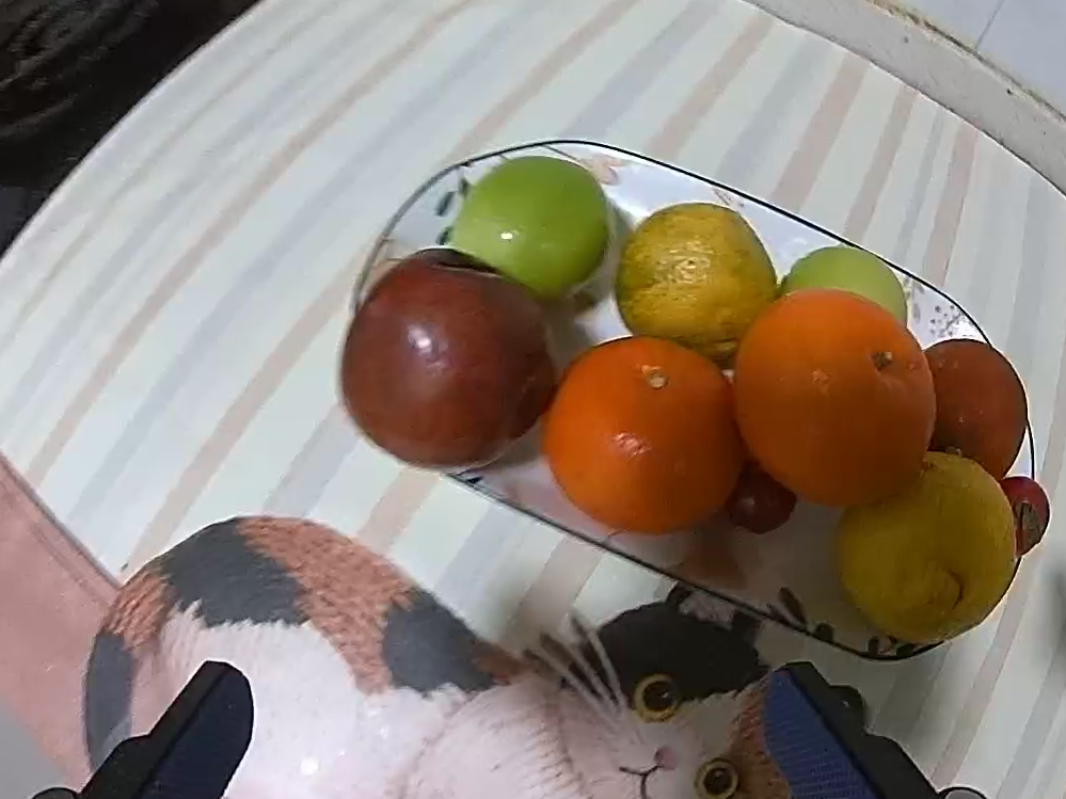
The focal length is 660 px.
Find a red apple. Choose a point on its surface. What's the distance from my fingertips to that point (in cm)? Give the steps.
Where the fingertips would meet: pixel (502, 651), depth: about 13.1 cm
Red apple: pixel (447, 356), depth: about 16.7 cm
Ahead = object depth - fingertip depth = 16.7 - 13.1 = 3.6 cm
Right of the fingertips: about -1.4 cm
Down from the fingertips: about -6.7 cm
Straight-line distance = sqrt(ahead^2 + right^2 + down^2) = sqrt(3.6^2 + (-1.4)^2 + (-6.7)^2) = 7.7 cm
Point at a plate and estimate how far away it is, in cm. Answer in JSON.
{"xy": [959, 323], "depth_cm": 22.2}
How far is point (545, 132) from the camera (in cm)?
28.8
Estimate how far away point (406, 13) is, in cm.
32.5
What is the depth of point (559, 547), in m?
0.233
